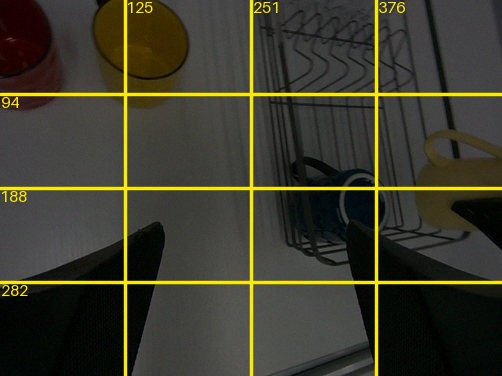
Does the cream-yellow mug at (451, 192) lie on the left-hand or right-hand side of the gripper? right
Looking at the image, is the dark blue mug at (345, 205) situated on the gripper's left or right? right
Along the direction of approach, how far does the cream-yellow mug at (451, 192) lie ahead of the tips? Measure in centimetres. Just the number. 11.4
